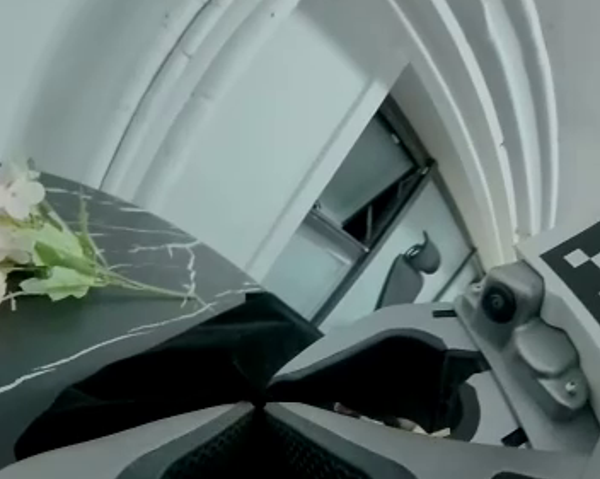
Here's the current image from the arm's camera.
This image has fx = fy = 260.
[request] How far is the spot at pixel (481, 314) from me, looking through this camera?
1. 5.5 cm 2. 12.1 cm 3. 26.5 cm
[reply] 2
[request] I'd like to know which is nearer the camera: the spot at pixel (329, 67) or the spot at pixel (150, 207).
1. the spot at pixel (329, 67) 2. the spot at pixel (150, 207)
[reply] 2
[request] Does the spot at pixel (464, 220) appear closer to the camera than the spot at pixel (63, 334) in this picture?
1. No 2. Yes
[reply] 1
